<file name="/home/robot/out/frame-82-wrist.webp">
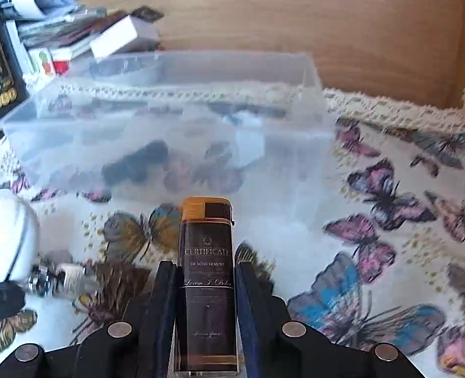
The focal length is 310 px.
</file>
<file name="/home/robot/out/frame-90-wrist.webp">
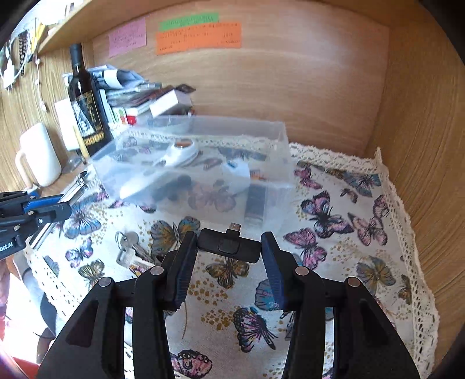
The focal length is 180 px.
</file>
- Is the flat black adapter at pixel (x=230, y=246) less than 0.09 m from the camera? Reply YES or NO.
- NO
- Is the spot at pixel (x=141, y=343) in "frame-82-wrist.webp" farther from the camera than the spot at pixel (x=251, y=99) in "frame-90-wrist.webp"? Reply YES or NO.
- NO
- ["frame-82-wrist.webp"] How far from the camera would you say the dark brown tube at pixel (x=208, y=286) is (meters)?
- 0.111 m
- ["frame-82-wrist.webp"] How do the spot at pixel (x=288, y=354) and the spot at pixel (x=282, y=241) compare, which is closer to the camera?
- the spot at pixel (x=288, y=354)
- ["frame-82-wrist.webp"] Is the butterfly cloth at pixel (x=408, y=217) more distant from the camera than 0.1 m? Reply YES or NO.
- YES
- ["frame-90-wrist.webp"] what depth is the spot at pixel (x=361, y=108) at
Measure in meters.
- 0.277 m
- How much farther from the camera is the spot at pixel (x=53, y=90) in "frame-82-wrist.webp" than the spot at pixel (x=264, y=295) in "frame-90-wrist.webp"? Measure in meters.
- 0.113 m
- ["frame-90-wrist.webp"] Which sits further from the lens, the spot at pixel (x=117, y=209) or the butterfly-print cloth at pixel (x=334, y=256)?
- the spot at pixel (x=117, y=209)
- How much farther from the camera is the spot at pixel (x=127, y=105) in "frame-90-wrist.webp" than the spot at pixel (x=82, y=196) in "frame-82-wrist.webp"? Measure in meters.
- 0.076 m
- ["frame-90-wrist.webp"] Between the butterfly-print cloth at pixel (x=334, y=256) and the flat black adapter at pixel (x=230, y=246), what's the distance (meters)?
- 0.137 m
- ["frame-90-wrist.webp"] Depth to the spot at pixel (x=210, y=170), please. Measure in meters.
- 0.292 m
